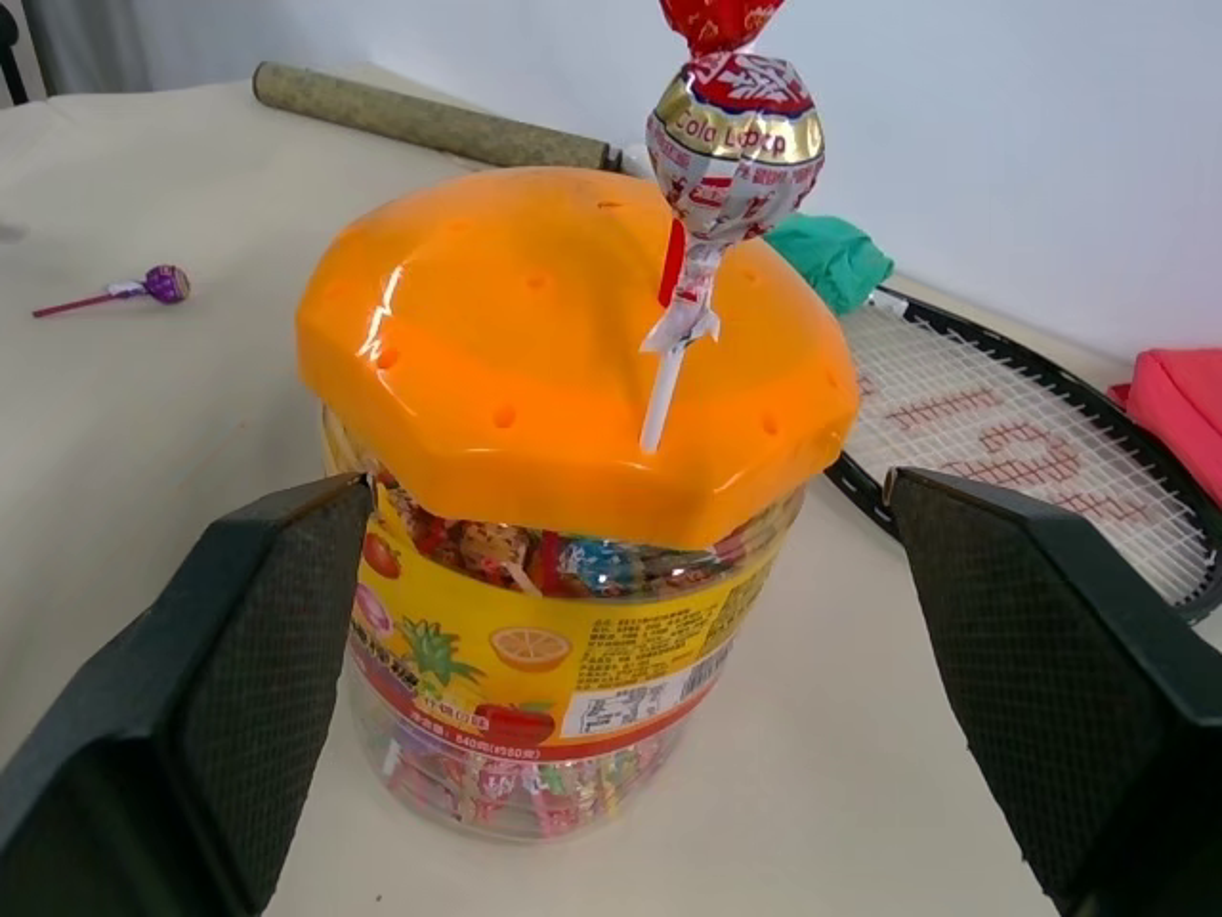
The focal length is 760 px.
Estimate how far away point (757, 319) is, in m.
0.181
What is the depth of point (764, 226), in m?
0.121
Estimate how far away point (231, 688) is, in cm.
6.3
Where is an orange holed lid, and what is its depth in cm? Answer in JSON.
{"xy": [556, 344], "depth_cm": 16.3}
